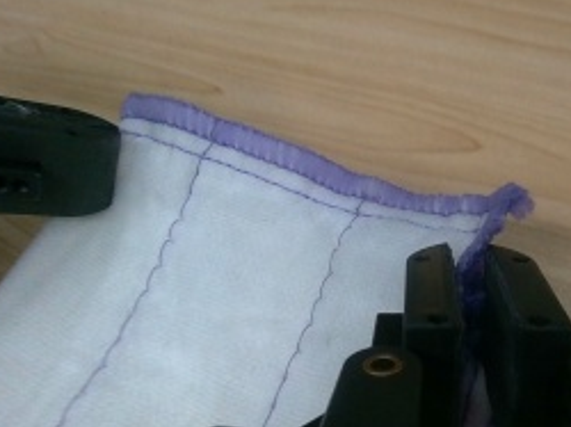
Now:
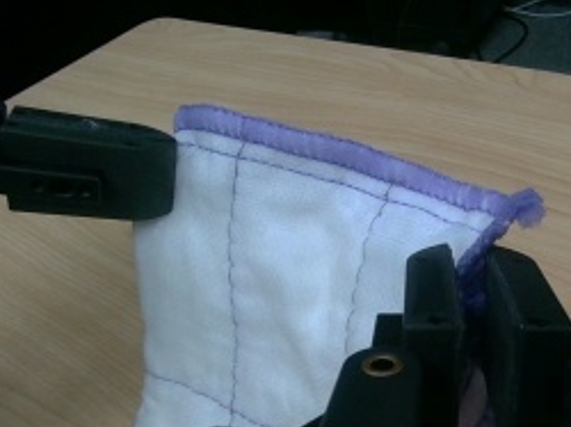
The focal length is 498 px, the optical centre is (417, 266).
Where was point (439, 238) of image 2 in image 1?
moved
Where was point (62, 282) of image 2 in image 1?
out of view
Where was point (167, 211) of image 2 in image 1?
moved
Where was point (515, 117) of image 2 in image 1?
out of view
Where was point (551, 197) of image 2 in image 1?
[502, 20]
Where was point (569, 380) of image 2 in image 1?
on the gripper
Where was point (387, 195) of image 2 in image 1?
moved
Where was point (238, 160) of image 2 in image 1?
moved
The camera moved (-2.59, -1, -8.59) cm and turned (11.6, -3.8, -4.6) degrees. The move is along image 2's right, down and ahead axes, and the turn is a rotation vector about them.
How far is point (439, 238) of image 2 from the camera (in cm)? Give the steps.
Same point in image 1: it moved, so can't triangulate
Depth ≈ 10.5 cm
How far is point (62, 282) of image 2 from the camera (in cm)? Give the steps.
Same point in image 1: out of view, so can't triangulate
Depth ≈ 28.5 cm
